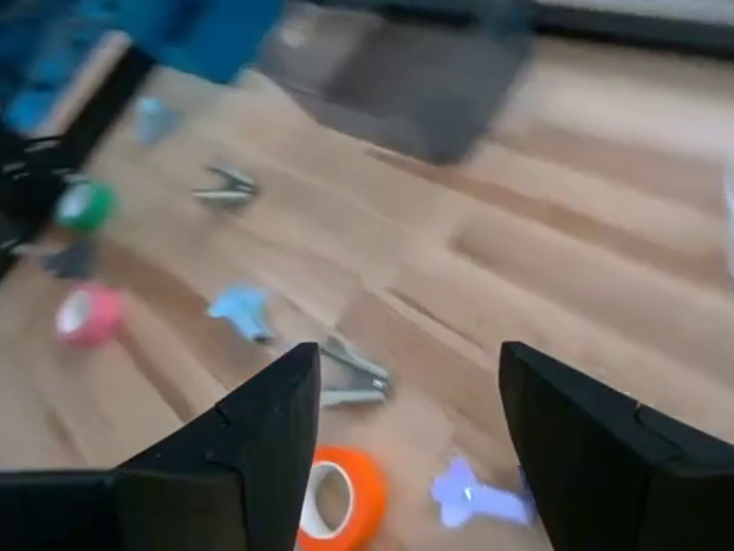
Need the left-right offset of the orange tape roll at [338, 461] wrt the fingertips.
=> left: 3.0cm
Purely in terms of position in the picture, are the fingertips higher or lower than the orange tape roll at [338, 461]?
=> higher
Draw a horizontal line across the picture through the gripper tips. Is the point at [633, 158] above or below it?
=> above
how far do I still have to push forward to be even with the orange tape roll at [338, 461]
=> 14.9cm
